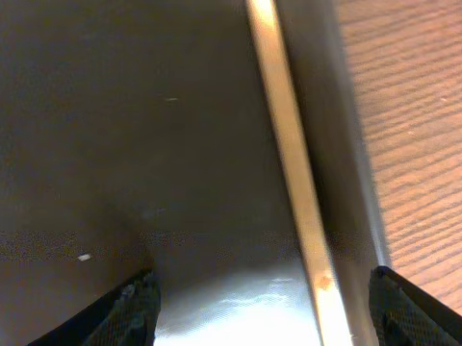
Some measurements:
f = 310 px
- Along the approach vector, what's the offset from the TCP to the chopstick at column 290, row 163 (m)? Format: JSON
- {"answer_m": 0.027}
